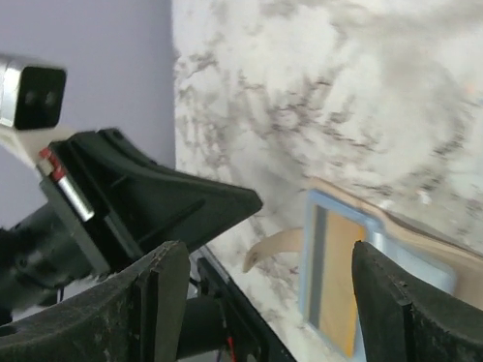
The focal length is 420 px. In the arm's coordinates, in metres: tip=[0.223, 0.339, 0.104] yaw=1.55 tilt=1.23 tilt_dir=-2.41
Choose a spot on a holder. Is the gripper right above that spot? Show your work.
Holder: pixel (470, 273)
Spot straight below the gripper: (451, 227)
Error right in the image ≈ 0.010 m
Error up in the image ≈ -0.020 m
Image right, in the arm's axes = (cos(yaw), sin(yaw)) = (cos(1.55), sin(1.55)) = (0.021, 1.000)
Image up, in the arm's axes = (-sin(yaw), cos(yaw)) = (-1.000, 0.021)
Move = error right * image right + error up * image up = 0.010 * (0.021, 1.000) + (-0.020) * (-1.000, 0.021) = (0.020, 0.010) m
Goal = tip + move = (0.223, 0.339) + (0.020, 0.010) = (0.243, 0.349) m
Distance to move = sqrt(0.020^2 + 0.010^2) = 0.022 m
Lined up (within 0.02 m)? 0.022 >= 0.02, so no
